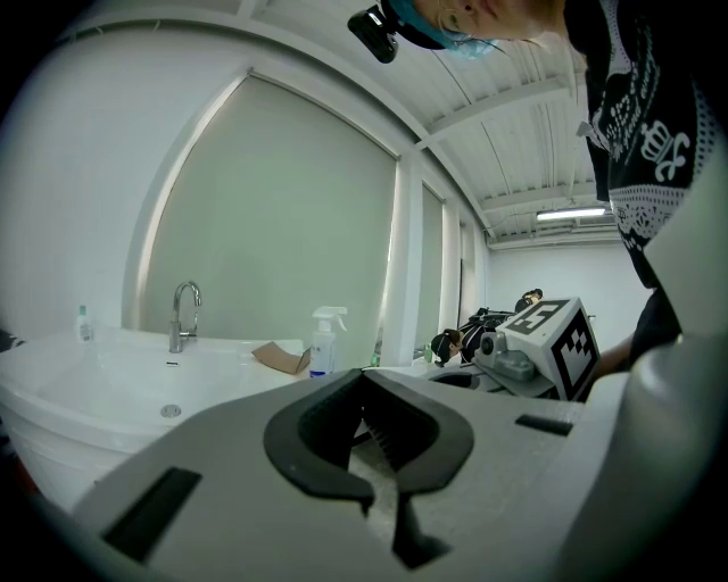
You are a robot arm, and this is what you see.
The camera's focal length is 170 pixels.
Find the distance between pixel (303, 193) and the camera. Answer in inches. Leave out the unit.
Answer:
39.7
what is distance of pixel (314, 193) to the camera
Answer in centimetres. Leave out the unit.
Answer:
106.4
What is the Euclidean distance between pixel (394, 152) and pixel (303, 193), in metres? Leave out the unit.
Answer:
1.371
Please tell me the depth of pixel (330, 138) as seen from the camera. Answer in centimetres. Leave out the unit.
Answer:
113.2
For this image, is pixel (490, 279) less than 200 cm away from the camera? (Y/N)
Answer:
N
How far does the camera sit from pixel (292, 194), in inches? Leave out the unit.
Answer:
38.0
